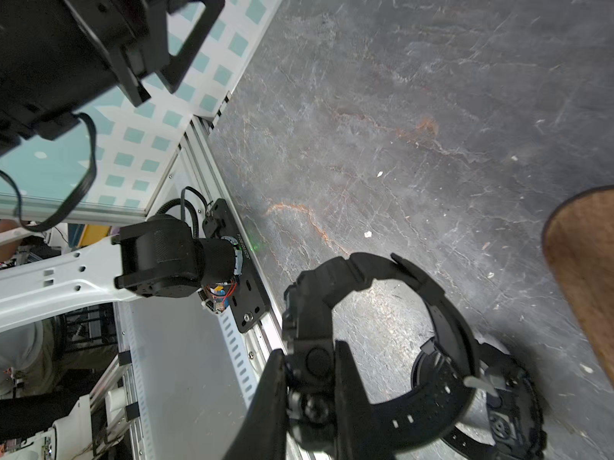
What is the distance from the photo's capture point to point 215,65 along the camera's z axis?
1.568 ft

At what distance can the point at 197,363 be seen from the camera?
1.488 ft

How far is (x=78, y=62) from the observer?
115mm

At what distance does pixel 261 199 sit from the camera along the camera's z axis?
382mm

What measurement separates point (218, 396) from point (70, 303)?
9.90 inches

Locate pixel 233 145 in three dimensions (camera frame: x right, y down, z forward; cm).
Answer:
(-12.7, -13.7, 43.8)

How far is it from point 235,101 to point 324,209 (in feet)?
0.883

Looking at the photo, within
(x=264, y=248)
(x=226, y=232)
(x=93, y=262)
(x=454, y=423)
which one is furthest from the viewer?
(x=226, y=232)

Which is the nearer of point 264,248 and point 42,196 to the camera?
point 264,248

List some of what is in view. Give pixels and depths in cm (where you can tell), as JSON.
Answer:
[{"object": "tabletop", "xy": [420, 119], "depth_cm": 24.7}, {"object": "black watch", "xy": [348, 271]}]

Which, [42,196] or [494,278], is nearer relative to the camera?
[494,278]

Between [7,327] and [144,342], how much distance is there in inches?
14.95

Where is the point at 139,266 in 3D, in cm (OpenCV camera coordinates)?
(-17.9, 3.7, 27.4)

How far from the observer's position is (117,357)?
641 millimetres

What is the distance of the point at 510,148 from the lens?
20.3cm

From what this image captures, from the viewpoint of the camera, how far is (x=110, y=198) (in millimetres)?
578

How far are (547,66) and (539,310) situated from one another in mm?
168

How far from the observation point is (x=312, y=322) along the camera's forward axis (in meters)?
0.086
